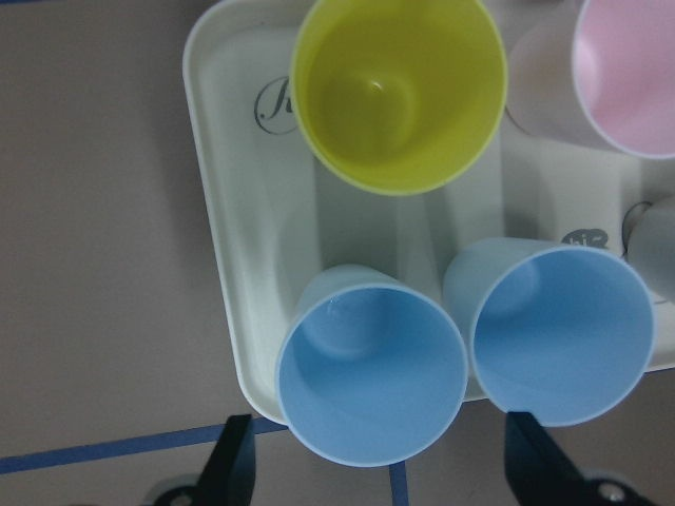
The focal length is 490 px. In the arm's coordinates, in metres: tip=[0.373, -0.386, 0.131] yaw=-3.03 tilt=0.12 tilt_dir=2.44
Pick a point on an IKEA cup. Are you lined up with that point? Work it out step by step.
IKEA cup: at (371, 377)
Where the gripper would land: (345, 318)
Error right in the image: about 0.011 m
Error up in the image: about -0.022 m
Image right, in the arm's axes = (cos(yaw), sin(yaw)) = (cos(-3.03), sin(-3.03)) = (-0.994, -0.111)
Image up, in the arm's axes = (-sin(yaw), cos(yaw)) = (0.111, -0.994)
Move = error right * image right + error up * image up = 0.011 * (-0.994, -0.111) + (-0.022) * (0.111, -0.994) = (-0.013, 0.021) m
Goal = tip + move = (0.373, -0.386) + (-0.013, 0.021) = (0.360, -0.365) m
Length of the move = sqrt((-0.013)^2 + 0.021^2) = 0.025 m
Lined up (within 0.02 m)? 0.025 >= 0.02, so no
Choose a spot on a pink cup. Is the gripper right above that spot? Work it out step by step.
Pink cup: at (627, 75)
Where the gripper would land: (345, 318)
Error right in the image: about 0.138 m
Error up in the image: about 0.128 m
Image right, in the arm's axes = (cos(yaw), sin(yaw)) = (cos(-3.03), sin(-3.03)) = (-0.994, -0.111)
Image up, in the arm's axes = (-sin(yaw), cos(yaw)) = (0.111, -0.994)
Move = error right * image right + error up * image up = 0.138 * (-0.994, -0.111) + 0.128 * (0.111, -0.994) = (-0.123, -0.143) m
Goal = tip + move = (0.373, -0.386) + (-0.123, -0.143) = (0.250, -0.529) m
Length of the move = sqrt((-0.123)^2 + (-0.143)^2) = 0.189 m
Lined up (within 0.02 m)? 0.189 >= 0.02, so no
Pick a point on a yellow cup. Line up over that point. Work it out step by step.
Yellow cup: at (399, 90)
Where the gripper would land: (345, 318)
Error right in the image: about 0.027 m
Error up in the image: about 0.122 m
Image right, in the arm's axes = (cos(yaw), sin(yaw)) = (cos(-3.03), sin(-3.03)) = (-0.994, -0.111)
Image up, in the arm's axes = (-sin(yaw), cos(yaw)) = (0.111, -0.994)
Move = error right * image right + error up * image up = 0.027 * (-0.994, -0.111) + 0.122 * (0.111, -0.994) = (-0.013, -0.124) m
Goal = tip + move = (0.373, -0.386) + (-0.013, -0.124) = (0.360, -0.510) m
Length of the move = sqrt((-0.013)^2 + (-0.124)^2) = 0.125 m
Lined up before moving (within 0.02 m)? 0.125 >= 0.02, so no
